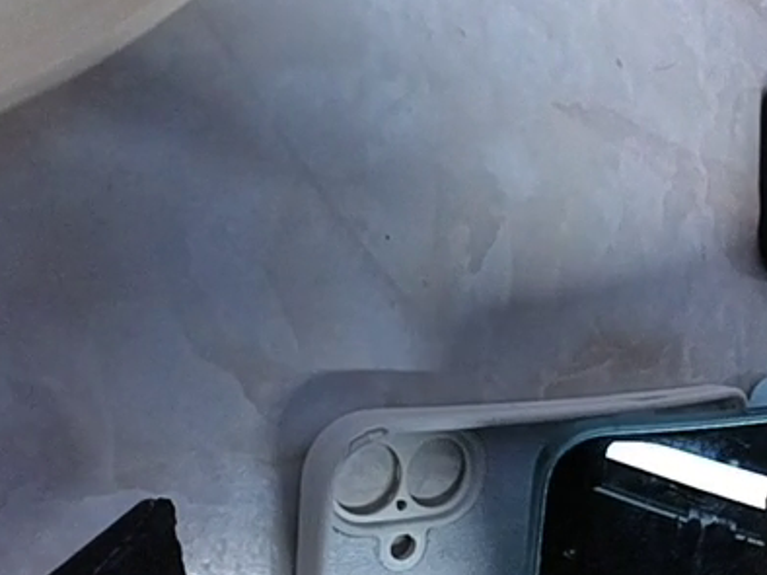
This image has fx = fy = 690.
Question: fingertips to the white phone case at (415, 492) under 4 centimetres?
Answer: nope

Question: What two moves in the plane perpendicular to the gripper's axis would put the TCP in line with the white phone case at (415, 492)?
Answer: left 1.2 centimetres / down 3.4 centimetres

